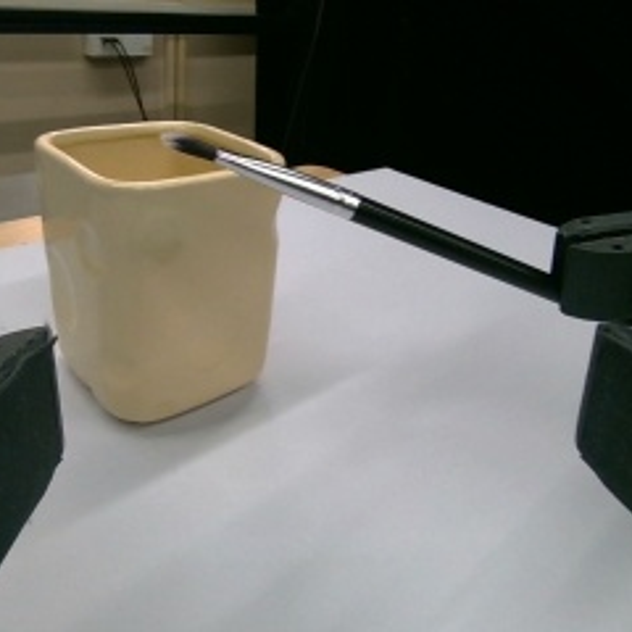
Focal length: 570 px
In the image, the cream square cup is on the left.
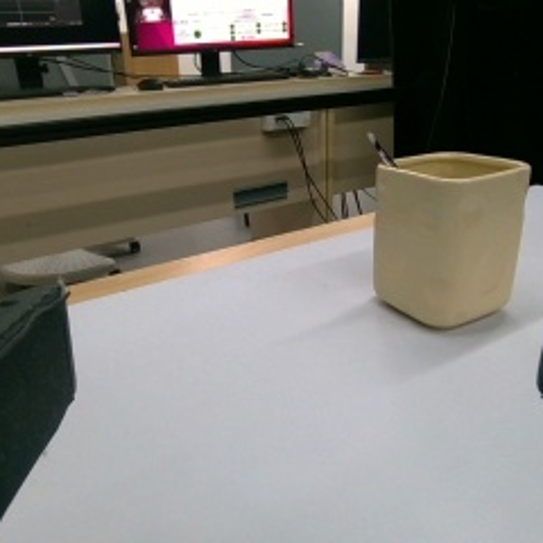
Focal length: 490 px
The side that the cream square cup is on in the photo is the right.
